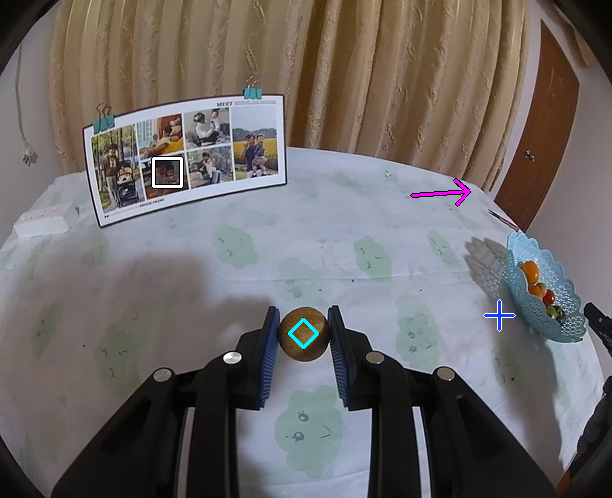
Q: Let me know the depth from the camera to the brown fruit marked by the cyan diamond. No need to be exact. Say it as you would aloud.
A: four inches
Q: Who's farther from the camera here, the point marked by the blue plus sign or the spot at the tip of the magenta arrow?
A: the spot at the tip of the magenta arrow
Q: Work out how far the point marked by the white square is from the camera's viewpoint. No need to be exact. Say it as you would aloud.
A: ten inches
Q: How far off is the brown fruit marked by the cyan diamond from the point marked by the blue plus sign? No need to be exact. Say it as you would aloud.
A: eleven inches
